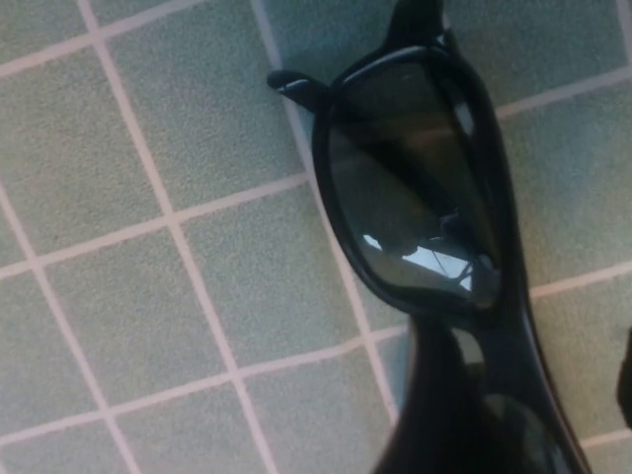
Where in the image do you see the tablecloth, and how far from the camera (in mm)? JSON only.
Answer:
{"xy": [148, 247], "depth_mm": 168}

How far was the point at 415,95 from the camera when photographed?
0.149 metres

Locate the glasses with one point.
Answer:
(415,188)

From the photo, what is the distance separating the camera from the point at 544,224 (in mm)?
163

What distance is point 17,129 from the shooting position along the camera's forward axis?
16.1 cm

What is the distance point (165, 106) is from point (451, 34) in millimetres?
75

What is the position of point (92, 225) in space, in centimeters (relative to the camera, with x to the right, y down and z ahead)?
(-6.1, -0.7, 16.7)

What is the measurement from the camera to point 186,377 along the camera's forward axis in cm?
17.8

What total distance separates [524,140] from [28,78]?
0.427 feet

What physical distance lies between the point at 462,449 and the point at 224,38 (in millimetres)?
120

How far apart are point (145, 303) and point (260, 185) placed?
0.158ft

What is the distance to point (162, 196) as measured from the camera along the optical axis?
164mm

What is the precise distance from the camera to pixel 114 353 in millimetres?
176

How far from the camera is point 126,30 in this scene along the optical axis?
0.154m

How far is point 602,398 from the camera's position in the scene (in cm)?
17.4

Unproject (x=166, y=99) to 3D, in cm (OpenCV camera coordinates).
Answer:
(-3.9, -3.9, 15.8)
